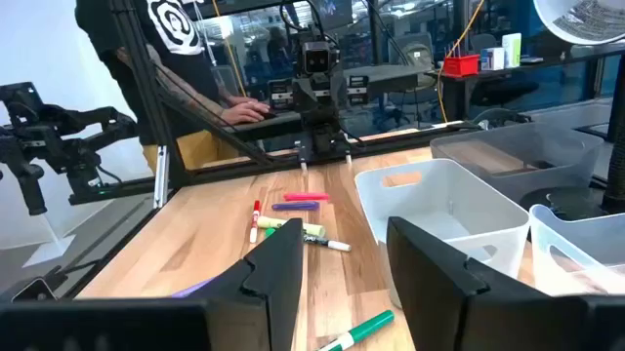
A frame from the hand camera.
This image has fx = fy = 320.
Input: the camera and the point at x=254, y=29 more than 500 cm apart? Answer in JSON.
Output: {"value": false}
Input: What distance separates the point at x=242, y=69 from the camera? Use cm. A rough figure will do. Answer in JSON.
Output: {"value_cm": 338}
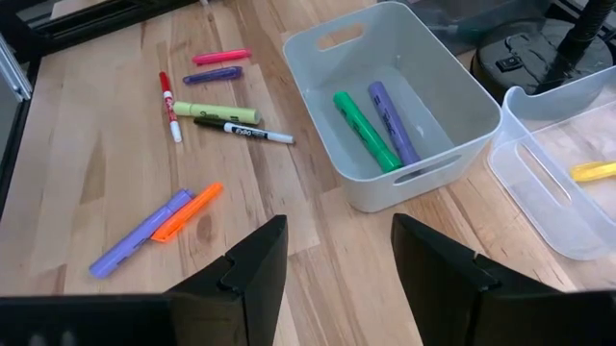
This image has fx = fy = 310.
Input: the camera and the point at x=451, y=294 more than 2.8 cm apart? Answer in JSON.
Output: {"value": true}
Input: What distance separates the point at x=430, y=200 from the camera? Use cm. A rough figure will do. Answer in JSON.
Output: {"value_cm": 30}
